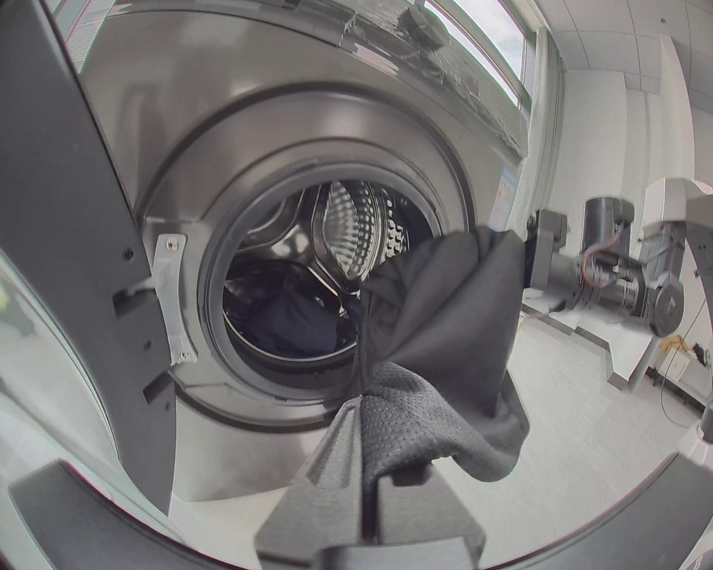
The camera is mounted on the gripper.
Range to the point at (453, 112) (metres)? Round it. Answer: 0.21 m
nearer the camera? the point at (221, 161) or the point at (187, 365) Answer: the point at (221, 161)
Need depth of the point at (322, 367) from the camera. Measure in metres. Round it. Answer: 0.36 m
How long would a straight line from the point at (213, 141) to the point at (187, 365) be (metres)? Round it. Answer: 0.22 m
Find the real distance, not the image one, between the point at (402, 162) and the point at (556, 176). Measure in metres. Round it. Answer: 2.53 m
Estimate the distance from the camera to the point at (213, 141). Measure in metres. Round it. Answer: 0.14 m
